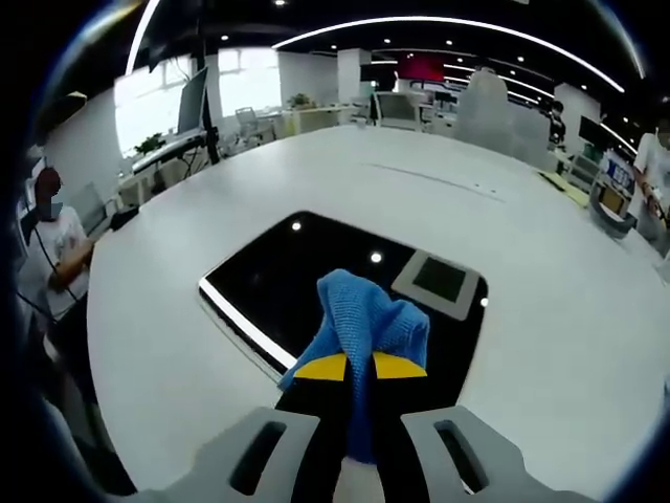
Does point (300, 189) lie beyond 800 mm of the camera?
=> No
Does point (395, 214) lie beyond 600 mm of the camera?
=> No
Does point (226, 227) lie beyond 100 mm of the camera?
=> Yes
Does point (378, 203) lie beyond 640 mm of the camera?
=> No
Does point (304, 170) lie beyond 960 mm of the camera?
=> No
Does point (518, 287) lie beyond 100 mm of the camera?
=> Yes
